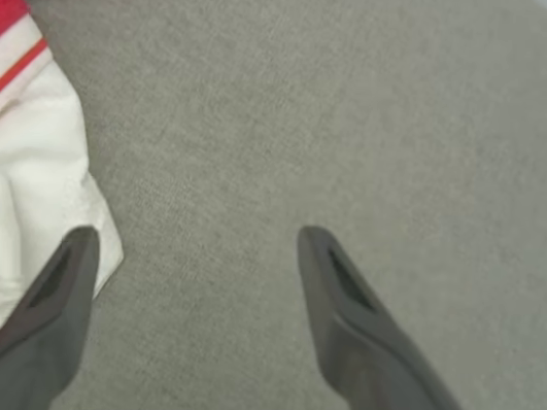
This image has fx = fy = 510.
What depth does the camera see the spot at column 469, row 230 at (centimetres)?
About 31.1 centimetres from the camera.
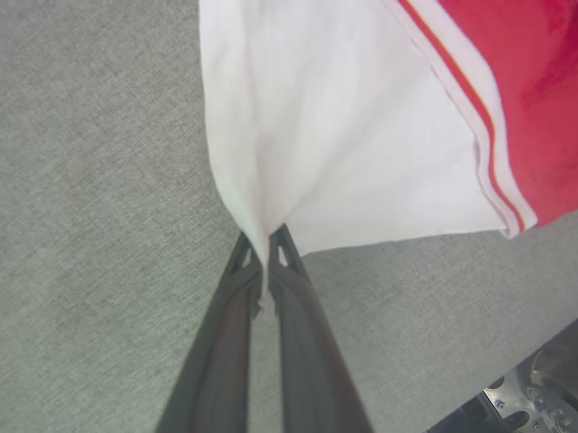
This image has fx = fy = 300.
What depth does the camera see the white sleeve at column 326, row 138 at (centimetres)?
About 12.6 centimetres from the camera.
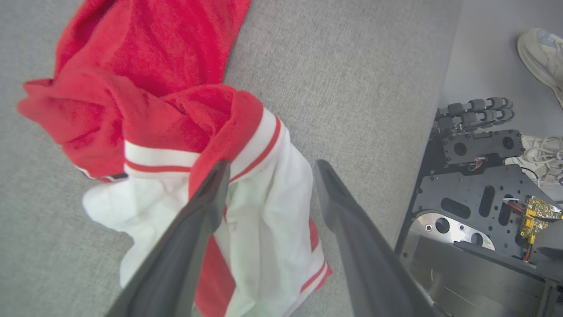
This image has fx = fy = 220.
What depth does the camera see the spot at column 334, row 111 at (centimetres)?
About 17.5 centimetres from the camera.
